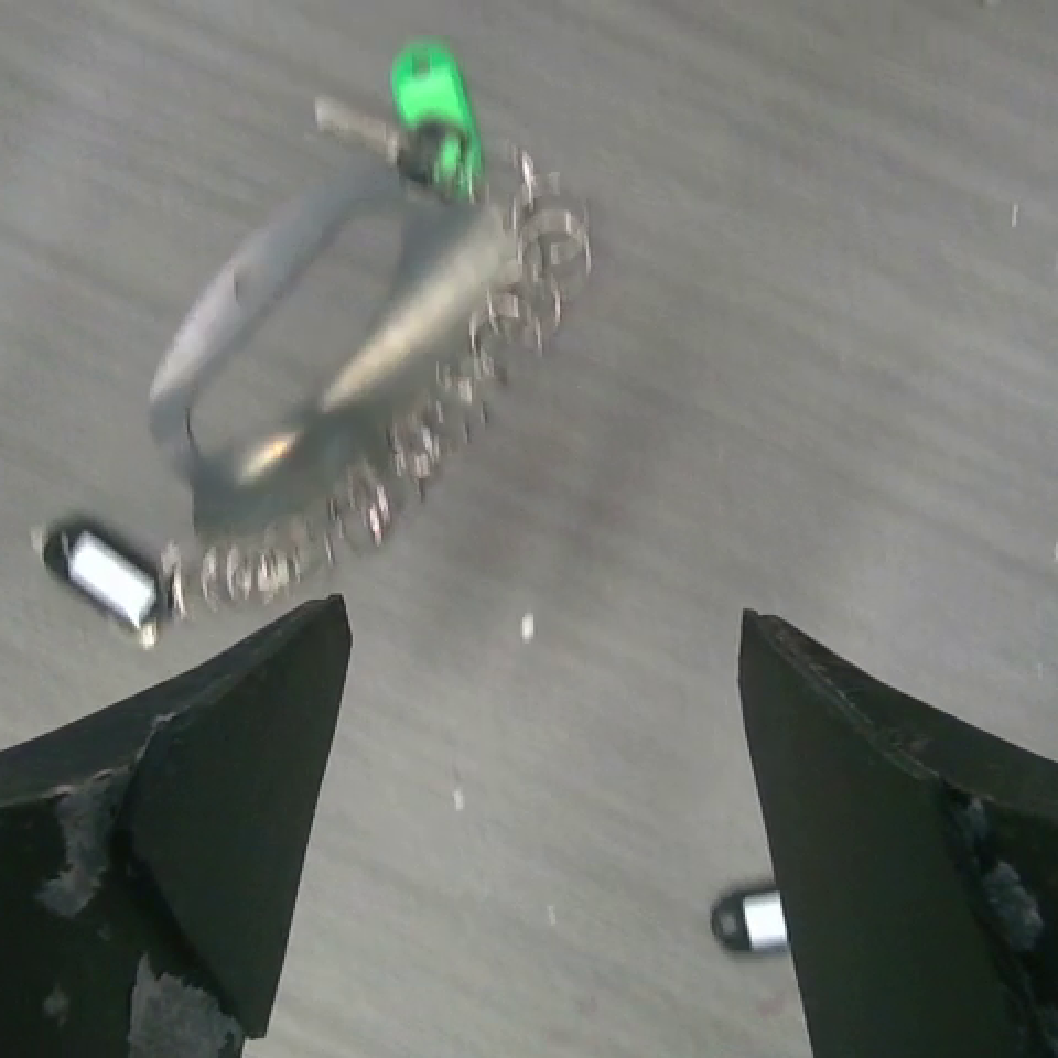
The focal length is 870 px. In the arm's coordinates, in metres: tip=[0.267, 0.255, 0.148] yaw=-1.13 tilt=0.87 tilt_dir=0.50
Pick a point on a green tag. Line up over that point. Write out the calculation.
Green tag: pixel (426, 78)
Spot straight below the gripper: (573, 583)
Error right in the image: about -0.048 m
Error up in the image: about 0.162 m
Image right, in the arm's axes = (cos(yaw), sin(yaw)) = (cos(-1.13), sin(-1.13)) = (0.427, -0.904)
Image up, in the arm's axes = (-sin(yaw), cos(yaw)) = (0.904, 0.427)
Move = error right * image right + error up * image up = -0.048 * (0.427, -0.904) + 0.162 * (0.904, 0.427) = (0.126, 0.113) m
New position = tip + move = (0.267, 0.255) + (0.126, 0.113) = (0.393, 0.368) m
Distance to move = sqrt(0.126^2 + 0.113^2) = 0.169 m
Lined up before the move (within 0.02 m)? 0.169 >= 0.02, so no
